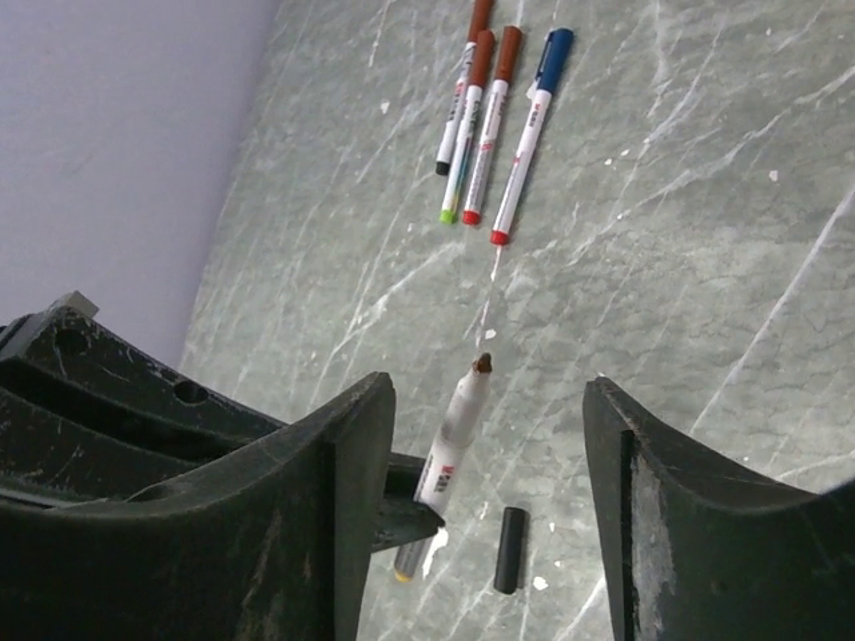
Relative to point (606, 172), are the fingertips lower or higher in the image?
The fingertips are lower in the image.

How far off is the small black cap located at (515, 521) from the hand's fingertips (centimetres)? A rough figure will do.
It's 18 cm.

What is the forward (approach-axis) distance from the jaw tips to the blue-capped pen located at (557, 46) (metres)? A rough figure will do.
It's 0.28 m.

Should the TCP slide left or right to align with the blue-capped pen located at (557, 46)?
Looks like right.

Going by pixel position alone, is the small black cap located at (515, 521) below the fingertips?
Yes.

